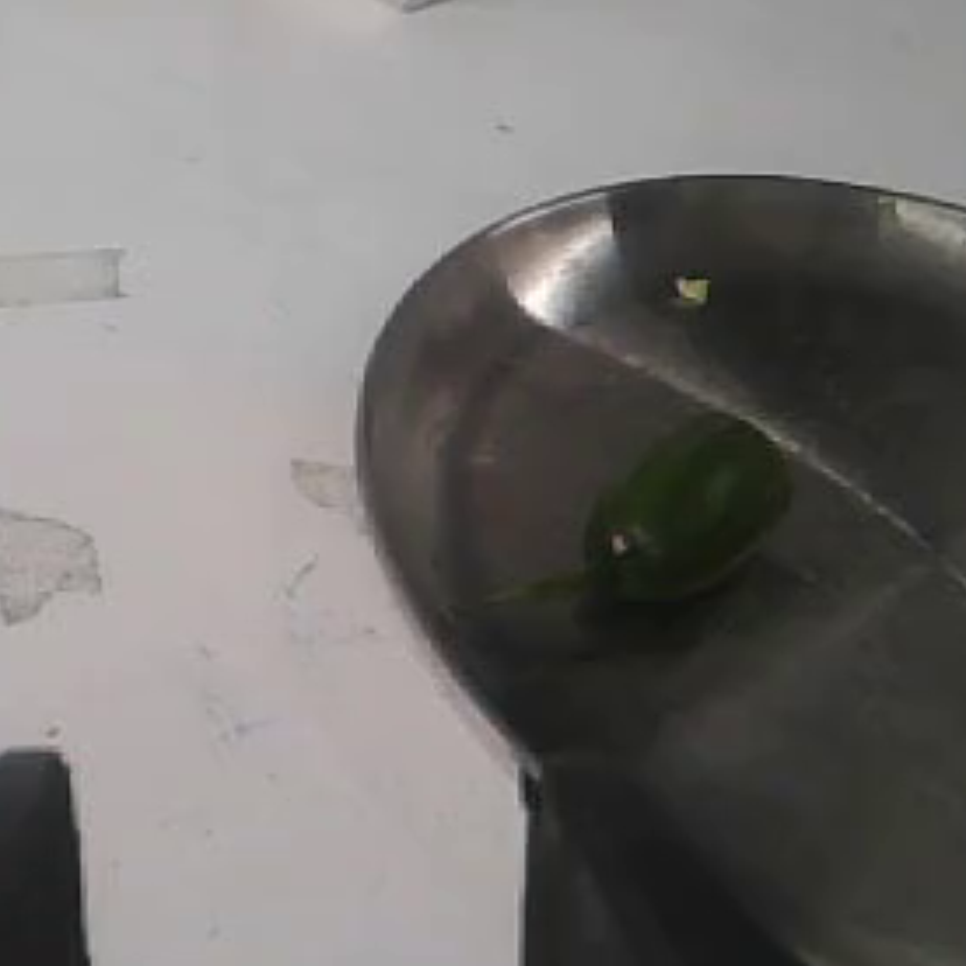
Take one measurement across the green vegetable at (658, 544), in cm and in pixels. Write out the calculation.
Actual size ≈ 2.8 cm
Opposite edges: (604, 490), (703, 589)
Size in pixels = √((703 − 604)² + (589 − 490)²) = 140 px
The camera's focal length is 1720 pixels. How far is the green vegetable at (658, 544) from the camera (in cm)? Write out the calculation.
Distance from the camera = focal length × actual size ÷ size in pixels = 1720 × 2.8 ÷ 140 = 34.4 cm
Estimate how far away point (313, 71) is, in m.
0.519
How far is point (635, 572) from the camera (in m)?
0.338
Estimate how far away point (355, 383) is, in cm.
39.5
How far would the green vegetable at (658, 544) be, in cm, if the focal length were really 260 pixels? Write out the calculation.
Distance from the camera = focal length × actual size ÷ size in pixels = 260 × 2.8 ÷ 140 = 5.2 cm
